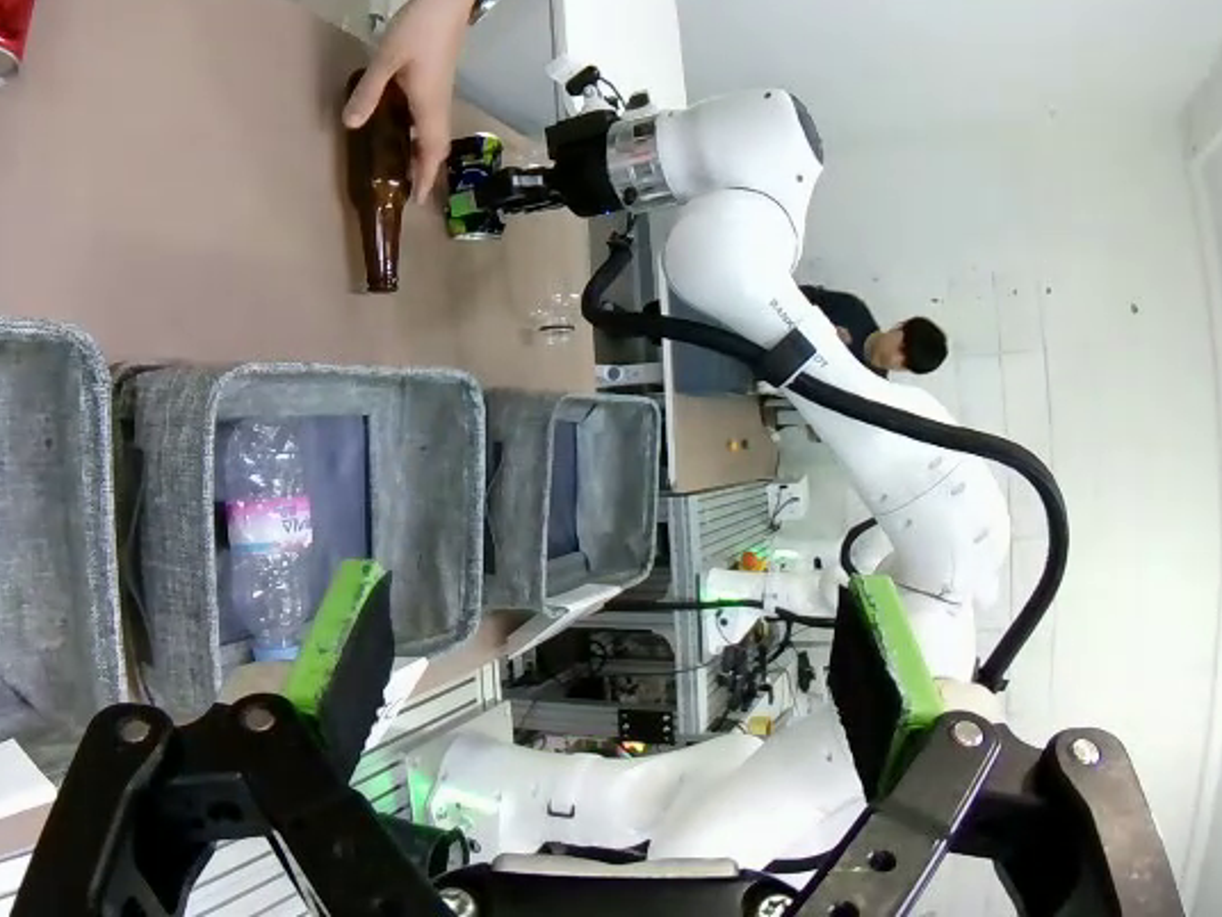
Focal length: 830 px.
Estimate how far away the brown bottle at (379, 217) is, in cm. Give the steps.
True size ≈ 16.1 cm
Opposite edges: (379, 103), (379, 290)
Size in pixels = 290 - 103 = 187 px
Distance = focal length * true size / size in pixels = 830 * 16.1 / 187 = 71.5 cm
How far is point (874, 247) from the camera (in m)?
3.269
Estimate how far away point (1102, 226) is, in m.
2.796
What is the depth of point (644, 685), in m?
2.107
